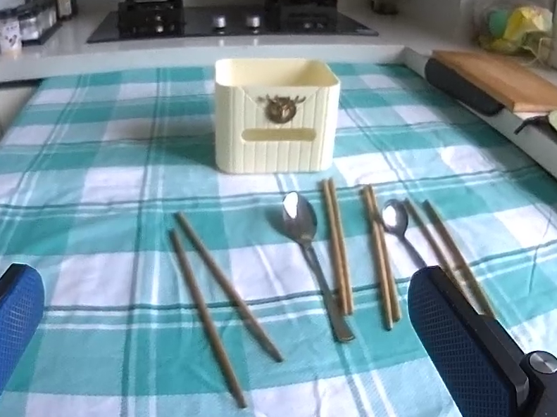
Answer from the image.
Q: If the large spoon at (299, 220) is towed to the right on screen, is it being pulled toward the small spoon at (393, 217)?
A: yes
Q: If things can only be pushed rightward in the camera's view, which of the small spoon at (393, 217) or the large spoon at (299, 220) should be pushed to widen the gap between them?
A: the small spoon
